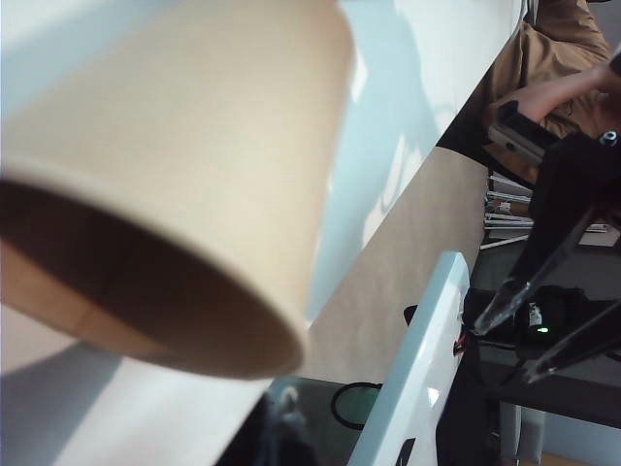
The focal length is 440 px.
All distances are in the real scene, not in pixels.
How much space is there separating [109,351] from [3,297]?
0.034 m

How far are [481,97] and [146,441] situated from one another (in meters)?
1.265

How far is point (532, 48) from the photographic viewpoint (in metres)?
1.125

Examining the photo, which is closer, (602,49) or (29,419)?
(29,419)

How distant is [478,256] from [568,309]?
4.628m

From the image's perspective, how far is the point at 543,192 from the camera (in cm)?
20.0

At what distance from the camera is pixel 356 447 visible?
0.378 meters

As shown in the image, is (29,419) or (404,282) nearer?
(29,419)

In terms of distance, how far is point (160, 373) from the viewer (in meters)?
0.147

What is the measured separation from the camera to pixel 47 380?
0.373 feet

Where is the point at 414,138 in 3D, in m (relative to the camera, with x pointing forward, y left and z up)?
(0.360, -0.078, 0.078)

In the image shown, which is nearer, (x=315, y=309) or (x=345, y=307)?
(x=315, y=309)

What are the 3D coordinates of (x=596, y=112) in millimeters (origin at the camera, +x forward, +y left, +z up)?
(1176, -737, 325)

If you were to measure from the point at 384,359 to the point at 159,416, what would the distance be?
258.5 cm

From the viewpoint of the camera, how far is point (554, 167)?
0.194 meters

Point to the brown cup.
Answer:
[194,174]

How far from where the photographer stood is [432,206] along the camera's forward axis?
3283 mm

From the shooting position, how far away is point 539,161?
0.219 metres
